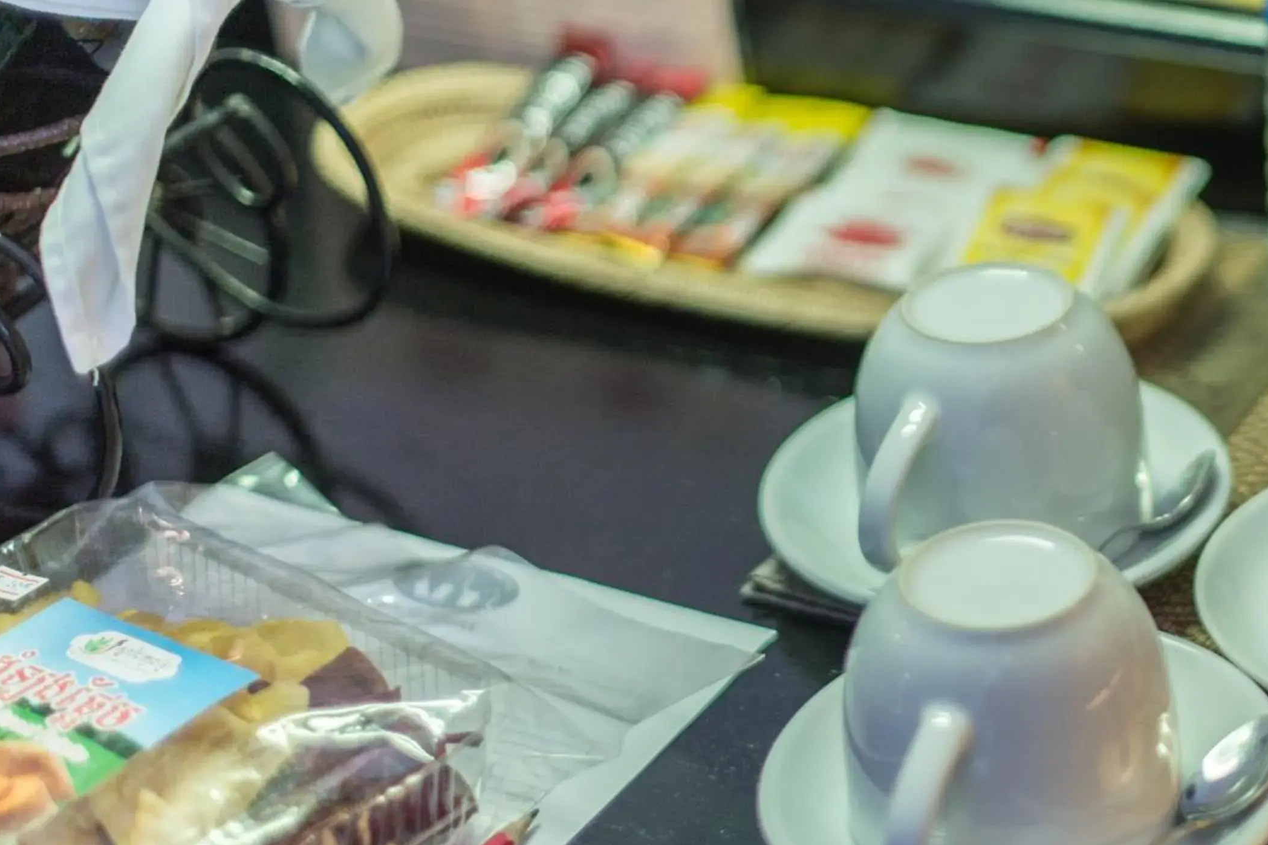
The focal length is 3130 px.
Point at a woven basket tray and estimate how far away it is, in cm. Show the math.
Location: (831, 309)
Edges: (315, 150), (1157, 324)
Size in the image = sqrt((1157 - 315)**2 + (324 - 150)**2) = 860 px
Real size ~ 31.5 cm
Distance = focal length * real size / size in the image = 3130 * 31.5 / 860 = 114.6 cm
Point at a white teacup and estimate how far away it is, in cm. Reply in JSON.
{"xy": [1008, 721], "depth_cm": 80.1}
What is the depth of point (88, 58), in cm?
95.1
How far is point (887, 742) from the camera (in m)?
0.814
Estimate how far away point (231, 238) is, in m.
1.166
